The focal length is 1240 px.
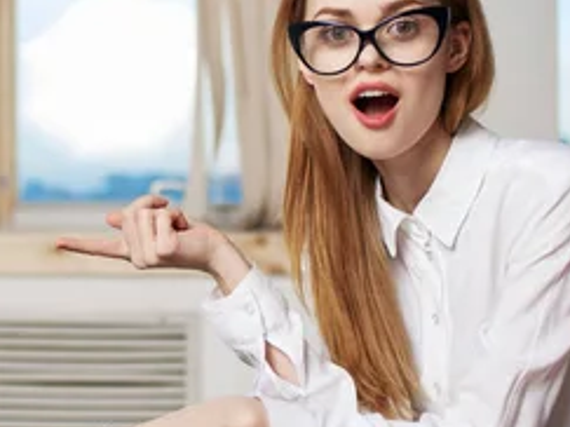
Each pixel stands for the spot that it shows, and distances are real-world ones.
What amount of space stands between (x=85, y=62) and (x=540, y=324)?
203 cm

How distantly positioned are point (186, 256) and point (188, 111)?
1.72m

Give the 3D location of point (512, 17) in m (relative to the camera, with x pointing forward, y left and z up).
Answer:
(2.82, -0.50, 0.44)

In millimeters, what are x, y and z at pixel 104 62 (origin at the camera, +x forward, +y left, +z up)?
(3152, 464, 390)

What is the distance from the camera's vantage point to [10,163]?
3.14m

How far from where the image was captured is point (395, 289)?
5.30 feet

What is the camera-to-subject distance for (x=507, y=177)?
1.51 metres

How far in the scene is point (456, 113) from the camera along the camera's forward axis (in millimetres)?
1627

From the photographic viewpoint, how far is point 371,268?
5.21 ft

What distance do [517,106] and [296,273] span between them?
1295mm

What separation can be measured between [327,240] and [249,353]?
0.73ft

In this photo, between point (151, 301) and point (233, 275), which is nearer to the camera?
point (233, 275)

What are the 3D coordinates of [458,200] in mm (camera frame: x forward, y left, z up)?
(1536, -209, 16)

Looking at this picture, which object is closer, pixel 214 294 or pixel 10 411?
pixel 214 294

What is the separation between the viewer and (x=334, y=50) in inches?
58.3

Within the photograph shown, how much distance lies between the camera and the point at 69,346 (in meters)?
2.80

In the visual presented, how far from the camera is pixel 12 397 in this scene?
2811mm

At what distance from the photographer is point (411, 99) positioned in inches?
58.2

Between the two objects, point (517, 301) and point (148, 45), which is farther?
point (148, 45)

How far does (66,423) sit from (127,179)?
68 centimetres

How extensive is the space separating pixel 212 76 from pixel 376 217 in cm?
127
